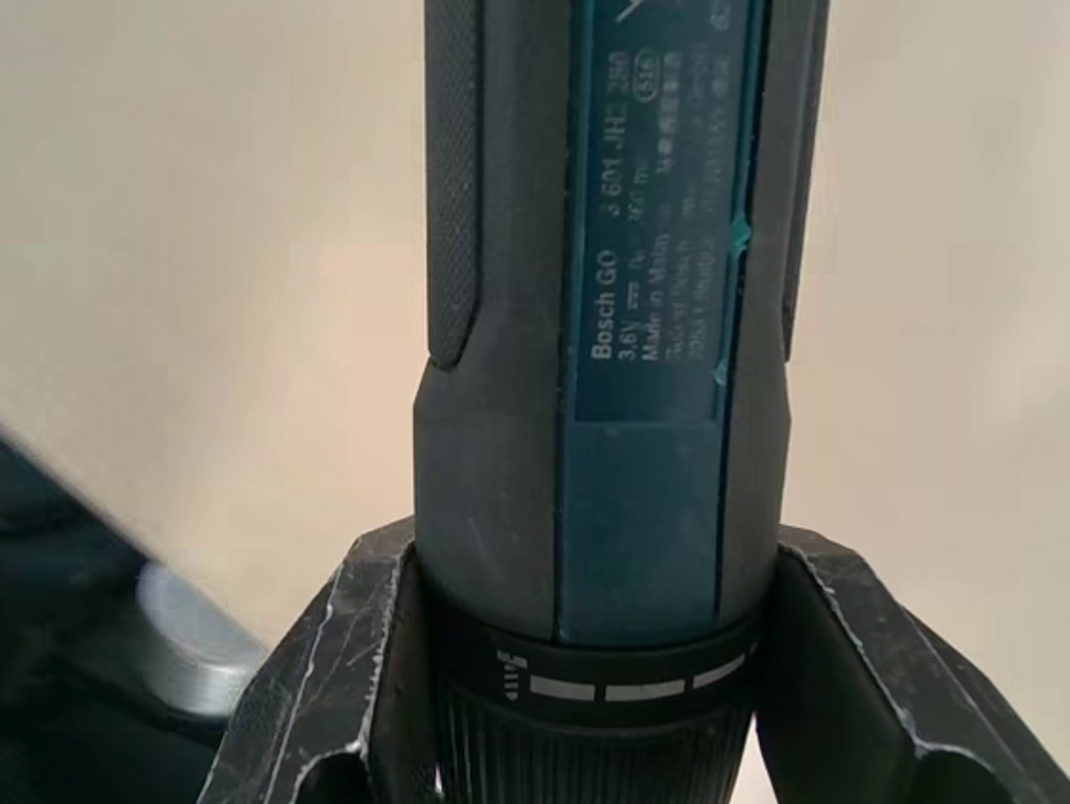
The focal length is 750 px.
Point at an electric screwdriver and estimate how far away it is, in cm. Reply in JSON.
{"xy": [619, 143], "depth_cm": 5.7}
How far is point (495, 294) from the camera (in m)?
0.06
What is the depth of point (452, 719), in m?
0.08
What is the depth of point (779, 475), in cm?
7.1
